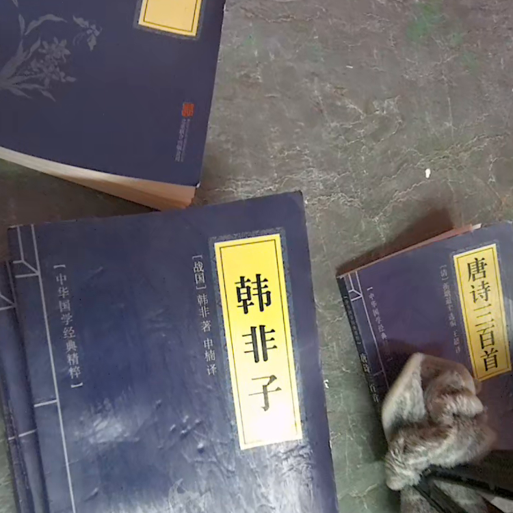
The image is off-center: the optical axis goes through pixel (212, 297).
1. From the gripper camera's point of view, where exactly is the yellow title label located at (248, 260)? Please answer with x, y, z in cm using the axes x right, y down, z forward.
(1.7, -1.6, 20.8)
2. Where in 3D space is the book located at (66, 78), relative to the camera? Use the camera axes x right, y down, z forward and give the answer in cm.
(-7.0, -10.1, 22.5)
